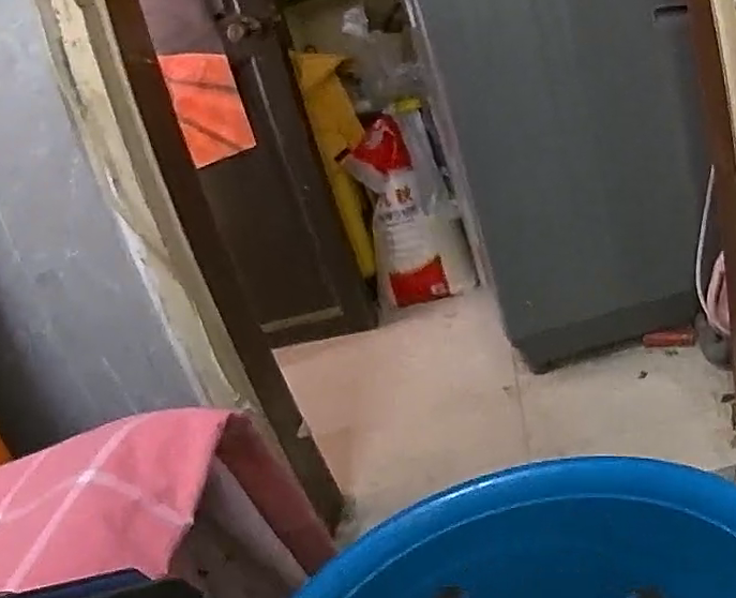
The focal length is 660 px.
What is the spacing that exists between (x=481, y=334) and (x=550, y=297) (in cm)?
30.3

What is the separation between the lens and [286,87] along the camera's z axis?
4.590 ft

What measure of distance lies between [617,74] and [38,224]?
2.678ft

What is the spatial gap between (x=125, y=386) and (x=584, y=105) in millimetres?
749

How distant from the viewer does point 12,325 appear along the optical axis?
76.8 centimetres

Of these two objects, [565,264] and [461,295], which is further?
[461,295]

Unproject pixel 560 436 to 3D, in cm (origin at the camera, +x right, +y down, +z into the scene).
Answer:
(29.0, 20.6, 94.7)

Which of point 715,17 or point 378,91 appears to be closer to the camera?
point 715,17

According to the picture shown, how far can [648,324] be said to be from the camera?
1.06 m

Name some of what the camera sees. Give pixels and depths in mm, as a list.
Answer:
- pink checked cloth (43, 492): 324 mm
- blue bucket (546, 471): 302 mm

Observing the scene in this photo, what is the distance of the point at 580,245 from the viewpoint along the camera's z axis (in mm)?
1019

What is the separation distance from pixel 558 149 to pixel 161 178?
577 mm

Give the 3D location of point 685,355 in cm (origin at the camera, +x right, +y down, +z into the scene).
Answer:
(52.9, 8.4, 101.3)

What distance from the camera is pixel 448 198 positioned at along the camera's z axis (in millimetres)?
1558

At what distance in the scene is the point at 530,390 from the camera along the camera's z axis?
1.09 metres

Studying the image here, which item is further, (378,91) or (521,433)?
(378,91)

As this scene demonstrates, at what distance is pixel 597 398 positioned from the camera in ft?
3.28

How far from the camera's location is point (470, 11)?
2.943ft
